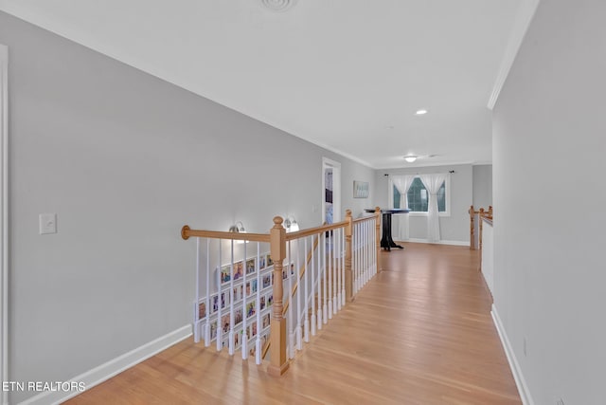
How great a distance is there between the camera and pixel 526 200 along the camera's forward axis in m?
1.63

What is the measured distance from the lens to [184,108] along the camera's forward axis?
2.49 m

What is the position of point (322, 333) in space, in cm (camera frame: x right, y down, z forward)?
(18, 118, 252)

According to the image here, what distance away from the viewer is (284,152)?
4055 mm

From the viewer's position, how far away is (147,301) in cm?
218

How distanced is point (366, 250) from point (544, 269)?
2.84 m

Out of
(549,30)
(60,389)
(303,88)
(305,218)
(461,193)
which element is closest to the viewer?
(549,30)

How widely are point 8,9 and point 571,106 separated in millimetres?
2747

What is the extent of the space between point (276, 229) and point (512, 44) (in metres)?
1.99

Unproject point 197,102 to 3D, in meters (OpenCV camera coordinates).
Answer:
(-1.00, -0.94, 2.63)

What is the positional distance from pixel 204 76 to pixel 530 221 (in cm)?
257

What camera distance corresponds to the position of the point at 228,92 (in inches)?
108

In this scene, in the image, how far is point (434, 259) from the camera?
5617 mm

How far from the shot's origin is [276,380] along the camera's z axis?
73.0 inches

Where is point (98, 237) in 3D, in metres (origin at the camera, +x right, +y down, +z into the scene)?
(-1.39, 0.24, 1.89)

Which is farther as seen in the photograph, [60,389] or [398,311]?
[398,311]

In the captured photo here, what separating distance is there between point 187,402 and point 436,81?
10.1 feet

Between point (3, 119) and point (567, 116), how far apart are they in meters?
2.65

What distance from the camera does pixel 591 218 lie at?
3.01ft

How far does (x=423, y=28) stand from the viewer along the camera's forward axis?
173 cm

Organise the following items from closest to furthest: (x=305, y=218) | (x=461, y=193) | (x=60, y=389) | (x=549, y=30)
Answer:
(x=549, y=30)
(x=60, y=389)
(x=305, y=218)
(x=461, y=193)

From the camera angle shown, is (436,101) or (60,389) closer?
(60,389)

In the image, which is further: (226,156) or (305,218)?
(305,218)
